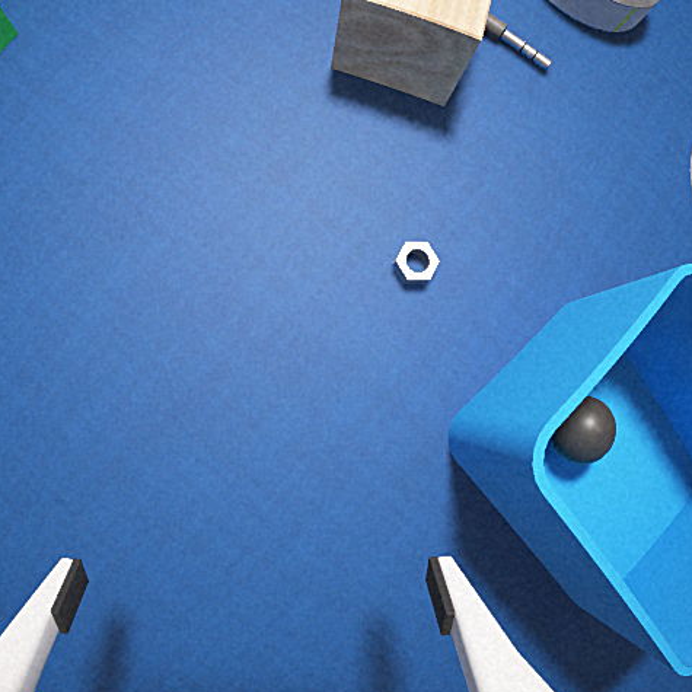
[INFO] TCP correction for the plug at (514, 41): right 13 cm / up 17 cm
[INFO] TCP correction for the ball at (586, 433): right 13 cm / up 0 cm
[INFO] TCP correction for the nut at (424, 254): right 7 cm / up 6 cm
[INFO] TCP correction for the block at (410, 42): right 6 cm / up 15 cm
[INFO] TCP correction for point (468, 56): right 8 cm / up 15 cm
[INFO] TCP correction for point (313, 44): right 2 cm / up 16 cm
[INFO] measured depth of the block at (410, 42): 19 cm
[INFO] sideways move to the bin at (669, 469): right 20 cm
